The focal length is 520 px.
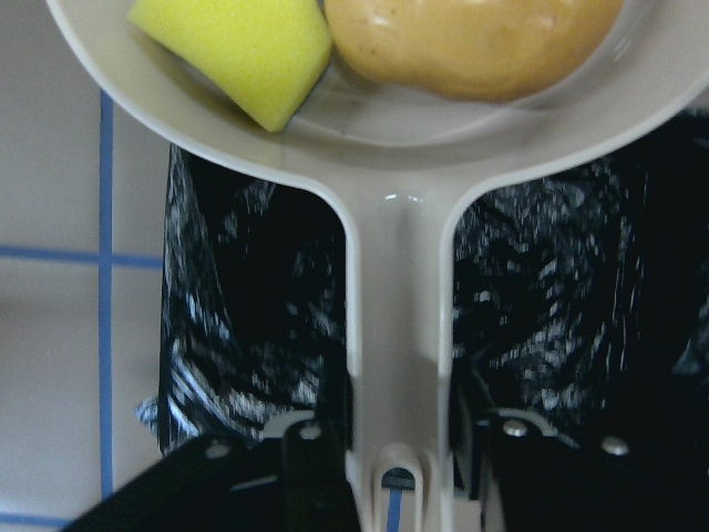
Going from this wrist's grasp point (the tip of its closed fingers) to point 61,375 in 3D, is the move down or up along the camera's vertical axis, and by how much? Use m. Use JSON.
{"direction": "down", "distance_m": 0.046}

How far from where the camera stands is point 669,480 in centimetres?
9.4

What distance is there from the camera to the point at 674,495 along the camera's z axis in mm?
90

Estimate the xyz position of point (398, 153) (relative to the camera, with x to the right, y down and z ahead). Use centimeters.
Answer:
(1.2, -3.9, 18.4)

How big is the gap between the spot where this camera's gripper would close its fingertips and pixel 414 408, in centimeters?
1.0

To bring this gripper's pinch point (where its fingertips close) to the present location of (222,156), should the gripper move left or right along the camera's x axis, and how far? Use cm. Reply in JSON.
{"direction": "left", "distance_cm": 5.2}

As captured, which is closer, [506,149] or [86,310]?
[506,149]

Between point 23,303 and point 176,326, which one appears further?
point 23,303

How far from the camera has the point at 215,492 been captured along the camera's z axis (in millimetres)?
96

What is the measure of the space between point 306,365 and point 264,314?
1.48 inches

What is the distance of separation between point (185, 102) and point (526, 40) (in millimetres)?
109

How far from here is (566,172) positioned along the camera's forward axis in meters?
0.291

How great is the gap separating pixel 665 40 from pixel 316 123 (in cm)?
12.0

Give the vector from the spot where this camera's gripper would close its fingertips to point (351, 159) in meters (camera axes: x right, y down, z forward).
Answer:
(-0.015, -0.074, 0.015)

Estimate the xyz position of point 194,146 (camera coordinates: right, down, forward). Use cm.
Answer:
(-4.8, -3.3, 14.7)

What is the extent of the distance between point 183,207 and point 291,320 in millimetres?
85

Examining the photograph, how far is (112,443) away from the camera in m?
0.399

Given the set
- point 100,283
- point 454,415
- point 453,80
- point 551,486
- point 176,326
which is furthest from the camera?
point 100,283

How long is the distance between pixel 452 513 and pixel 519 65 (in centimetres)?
13.7

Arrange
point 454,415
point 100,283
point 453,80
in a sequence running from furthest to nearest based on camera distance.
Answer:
point 100,283 → point 453,80 → point 454,415

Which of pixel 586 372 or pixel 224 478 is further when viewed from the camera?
pixel 586 372

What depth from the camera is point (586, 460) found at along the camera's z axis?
0.339 feet

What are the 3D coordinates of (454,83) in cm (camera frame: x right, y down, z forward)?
(3.0, -5.9, 16.9)

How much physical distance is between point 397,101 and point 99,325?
1.018 ft

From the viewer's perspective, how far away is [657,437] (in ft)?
0.983

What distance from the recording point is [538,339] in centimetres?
30.0

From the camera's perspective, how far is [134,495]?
3.55 inches
